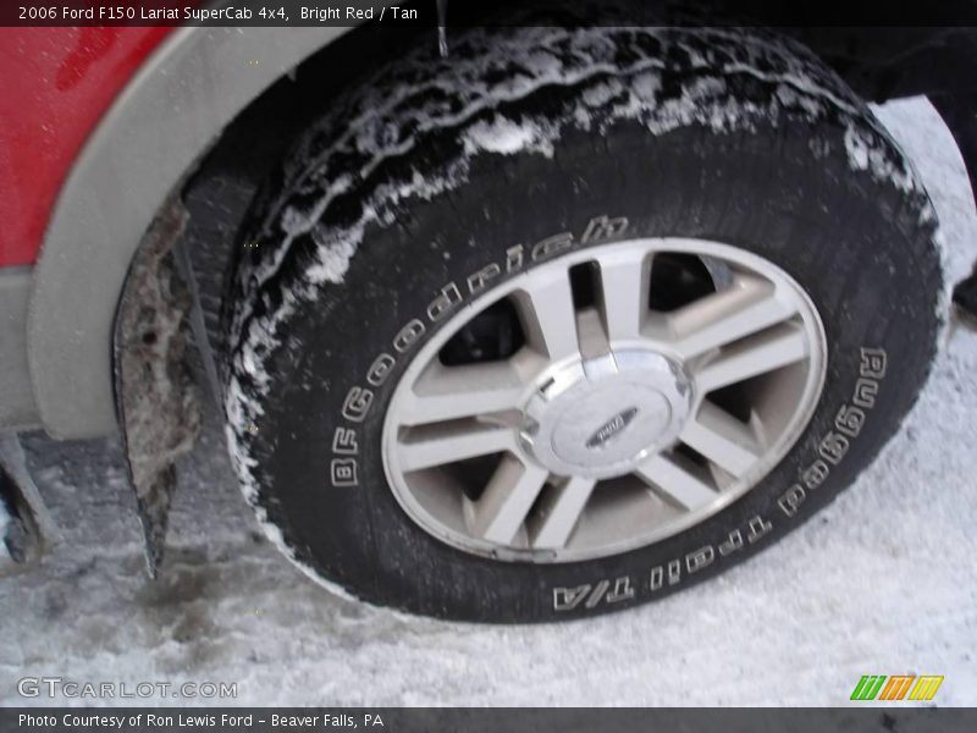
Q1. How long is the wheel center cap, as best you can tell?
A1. I'd put the wheel center cap at 0.19 meters.

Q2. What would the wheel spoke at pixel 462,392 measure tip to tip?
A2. Around 0.13 meters, longest side.

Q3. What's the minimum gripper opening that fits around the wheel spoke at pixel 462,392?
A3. 0.05 meters or so.

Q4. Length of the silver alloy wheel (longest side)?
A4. 0.50 meters or so.

